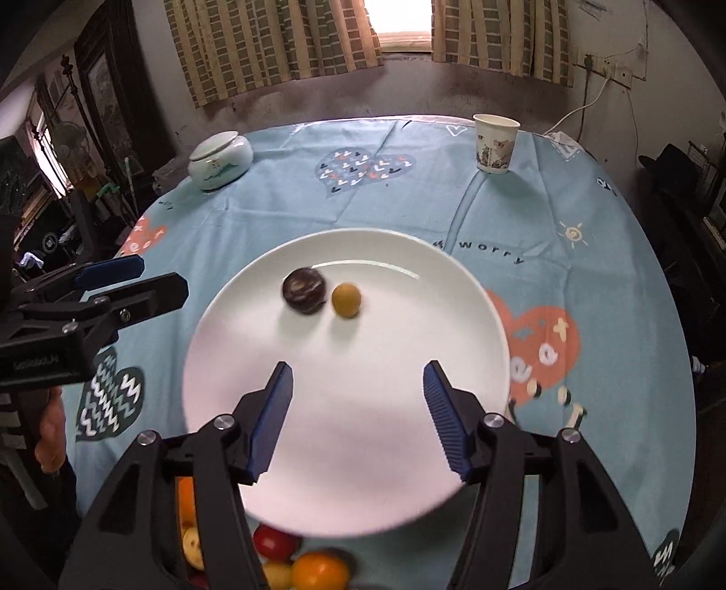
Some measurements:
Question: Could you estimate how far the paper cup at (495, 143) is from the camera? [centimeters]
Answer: 32.0

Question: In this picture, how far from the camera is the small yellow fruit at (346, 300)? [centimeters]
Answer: 22.9

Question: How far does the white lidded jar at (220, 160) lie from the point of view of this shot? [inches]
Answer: 16.6

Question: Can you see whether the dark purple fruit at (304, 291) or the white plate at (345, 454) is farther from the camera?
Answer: dark purple fruit

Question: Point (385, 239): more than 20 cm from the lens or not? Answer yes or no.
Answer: yes

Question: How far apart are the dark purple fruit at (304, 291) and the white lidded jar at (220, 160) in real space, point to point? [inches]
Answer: 14.6

